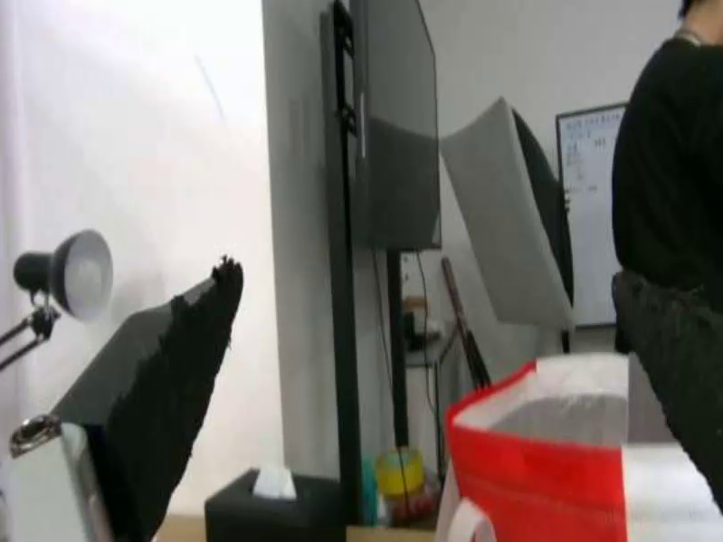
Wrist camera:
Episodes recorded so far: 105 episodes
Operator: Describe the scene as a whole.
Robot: The view is of an indoor room with pale walls, with dark, ragged-edged gripper jaws at both sides. A lamp is on the left, a large screen on a stand is in the middle, and an open red-and-white bag is at the lower right. Part of a person and a whiteboard can be seen behind.
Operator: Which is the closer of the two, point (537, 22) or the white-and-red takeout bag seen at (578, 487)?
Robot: The white-and-red takeout bag seen at (578, 487)
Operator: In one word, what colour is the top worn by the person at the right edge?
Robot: Black
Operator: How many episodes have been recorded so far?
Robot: So far, 105 episodes have been recorded.
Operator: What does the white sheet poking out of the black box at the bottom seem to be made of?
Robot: Soft tissue paper
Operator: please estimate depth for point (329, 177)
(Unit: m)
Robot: 0.95 metres
